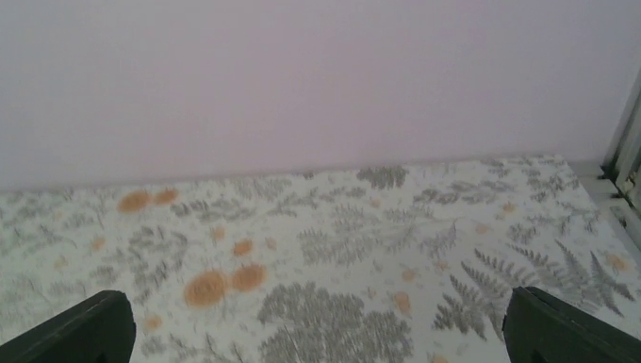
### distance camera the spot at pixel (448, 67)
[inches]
15.6 inches

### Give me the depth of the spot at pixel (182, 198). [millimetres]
481 millimetres

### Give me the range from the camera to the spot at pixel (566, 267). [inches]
13.6 inches

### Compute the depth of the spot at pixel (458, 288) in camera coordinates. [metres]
0.344 metres

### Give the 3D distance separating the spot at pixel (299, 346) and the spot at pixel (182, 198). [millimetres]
243 millimetres

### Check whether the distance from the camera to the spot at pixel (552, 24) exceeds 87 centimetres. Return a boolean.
false

